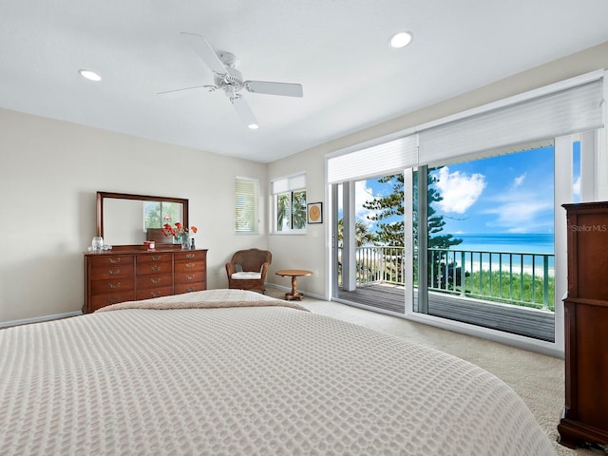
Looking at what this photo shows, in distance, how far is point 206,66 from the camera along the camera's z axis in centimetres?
249

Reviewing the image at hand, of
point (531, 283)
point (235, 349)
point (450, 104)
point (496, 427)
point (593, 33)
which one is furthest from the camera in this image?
point (531, 283)

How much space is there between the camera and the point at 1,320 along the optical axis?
10.9 feet

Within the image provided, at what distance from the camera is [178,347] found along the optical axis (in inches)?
38.0

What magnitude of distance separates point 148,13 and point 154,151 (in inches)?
114

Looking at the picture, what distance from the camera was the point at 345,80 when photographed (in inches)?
106

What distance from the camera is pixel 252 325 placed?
1198 mm

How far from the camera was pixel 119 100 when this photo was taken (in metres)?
3.09

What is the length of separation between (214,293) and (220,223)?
3.57 m

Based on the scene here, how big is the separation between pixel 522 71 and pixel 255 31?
2452 mm

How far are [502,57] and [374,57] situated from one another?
1095 mm

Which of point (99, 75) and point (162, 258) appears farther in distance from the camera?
point (162, 258)

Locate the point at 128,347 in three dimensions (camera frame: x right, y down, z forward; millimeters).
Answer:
(-613, 417, 969)

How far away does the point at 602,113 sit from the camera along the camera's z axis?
2.18 meters

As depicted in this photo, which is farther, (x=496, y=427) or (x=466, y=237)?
(x=466, y=237)

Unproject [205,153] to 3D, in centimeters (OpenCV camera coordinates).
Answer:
(-178, -135, 502)

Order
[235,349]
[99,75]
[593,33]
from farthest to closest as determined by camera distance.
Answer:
[99,75]
[593,33]
[235,349]

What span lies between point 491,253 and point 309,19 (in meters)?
4.01

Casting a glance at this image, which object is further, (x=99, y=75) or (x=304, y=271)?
(x=304, y=271)

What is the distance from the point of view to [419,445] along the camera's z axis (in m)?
0.56

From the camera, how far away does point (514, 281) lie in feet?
13.2

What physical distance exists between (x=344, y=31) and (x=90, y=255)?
3.72 m

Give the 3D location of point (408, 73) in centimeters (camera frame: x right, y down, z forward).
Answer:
(97, -144, 259)
